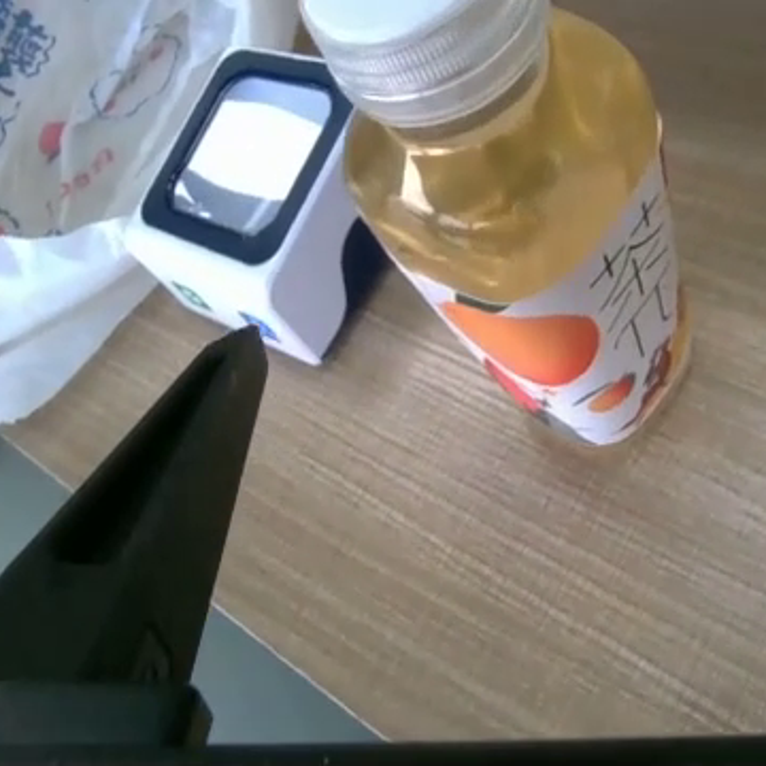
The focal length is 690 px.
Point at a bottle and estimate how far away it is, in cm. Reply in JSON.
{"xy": [503, 152], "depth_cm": 12.6}
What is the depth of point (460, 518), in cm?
26.2
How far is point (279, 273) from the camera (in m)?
0.27
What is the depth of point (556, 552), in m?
0.25
